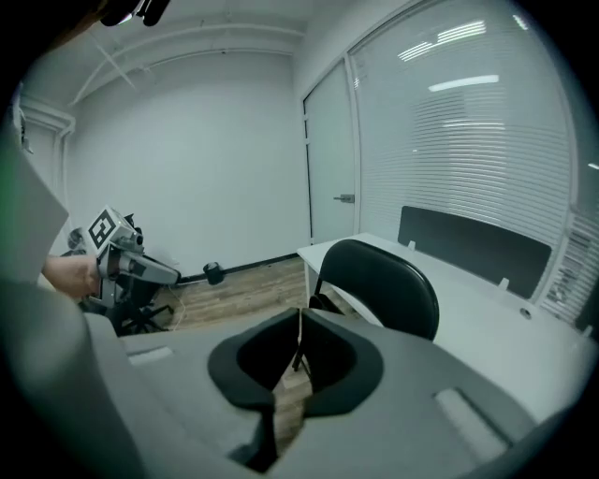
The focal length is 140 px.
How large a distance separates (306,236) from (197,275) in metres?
1.747

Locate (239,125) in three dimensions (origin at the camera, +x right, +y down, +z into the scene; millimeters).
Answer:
(-794, -1482, 1480)

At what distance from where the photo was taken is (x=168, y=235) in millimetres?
1502

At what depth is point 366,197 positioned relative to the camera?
1007 millimetres

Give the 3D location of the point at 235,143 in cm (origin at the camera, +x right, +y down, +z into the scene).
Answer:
(-83.1, -123.0, 153.4)

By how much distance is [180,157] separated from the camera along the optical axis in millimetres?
1326

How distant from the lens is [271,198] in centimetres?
190.2

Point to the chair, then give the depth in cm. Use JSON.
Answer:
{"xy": [384, 282], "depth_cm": 32.4}

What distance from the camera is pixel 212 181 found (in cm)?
156.5

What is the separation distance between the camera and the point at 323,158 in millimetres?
1431

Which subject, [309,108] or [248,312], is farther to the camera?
[309,108]

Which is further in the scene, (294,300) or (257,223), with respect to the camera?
(257,223)

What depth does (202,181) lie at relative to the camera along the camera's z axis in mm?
1517

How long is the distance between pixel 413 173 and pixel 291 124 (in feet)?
5.994

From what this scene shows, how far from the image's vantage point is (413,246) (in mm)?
685

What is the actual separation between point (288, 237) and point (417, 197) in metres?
1.735

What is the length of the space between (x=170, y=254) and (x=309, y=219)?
2068 mm

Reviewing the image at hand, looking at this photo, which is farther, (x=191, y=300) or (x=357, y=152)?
(x=191, y=300)
